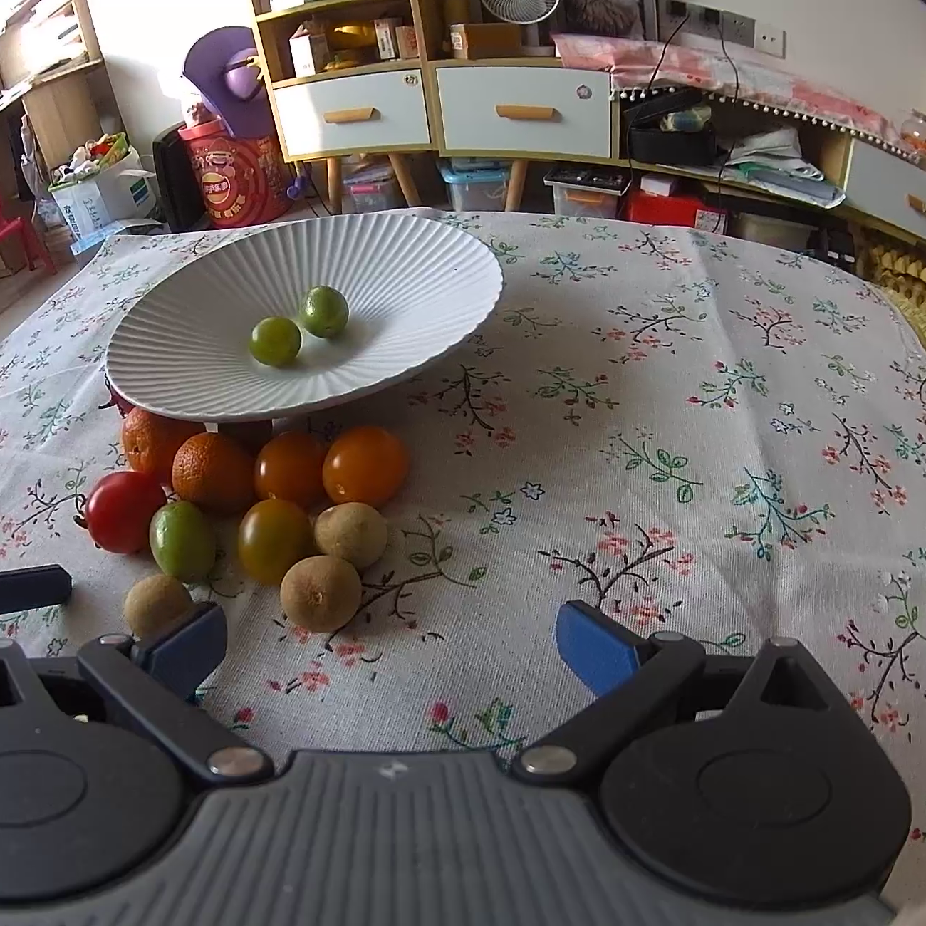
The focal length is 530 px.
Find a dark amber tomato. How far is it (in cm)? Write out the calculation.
Position in the image: (365, 464)
Edges: (324, 461), (407, 470)
Apparent span = √((407 - 324)² + (470 - 461)²) = 83 px
Real span ≈ 3.2 cm
Depth = focal length · real span / apparent span = 530 · 3.2 / 83 = 20.4 cm
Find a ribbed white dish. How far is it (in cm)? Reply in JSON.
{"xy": [417, 284], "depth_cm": 28.2}
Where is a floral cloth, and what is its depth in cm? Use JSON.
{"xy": [709, 439], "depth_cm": 20.2}
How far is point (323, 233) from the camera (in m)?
0.324
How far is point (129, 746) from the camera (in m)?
0.053
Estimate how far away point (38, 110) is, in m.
1.104
